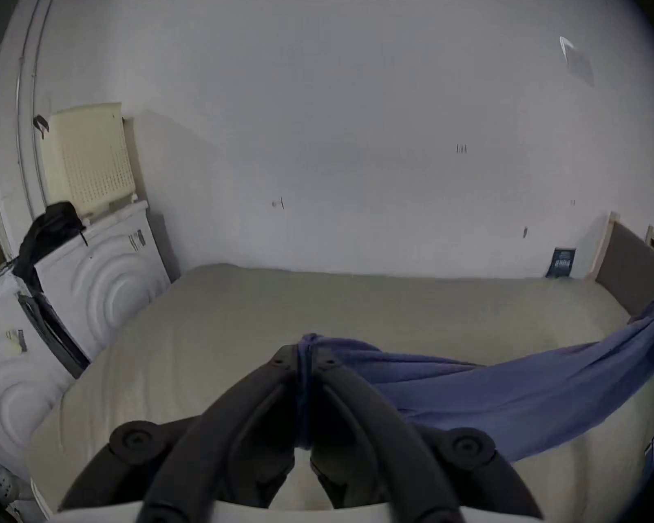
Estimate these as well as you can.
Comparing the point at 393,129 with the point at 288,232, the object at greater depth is the point at 288,232.
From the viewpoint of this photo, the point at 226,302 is 71.1 cm away.
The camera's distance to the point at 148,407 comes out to 34.7 cm.
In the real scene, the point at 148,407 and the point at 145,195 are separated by 97.0 cm, point to point.
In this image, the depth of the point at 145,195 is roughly 86.4 cm.
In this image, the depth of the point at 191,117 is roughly 66.8 cm.
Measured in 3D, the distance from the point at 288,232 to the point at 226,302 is 33.8 cm.
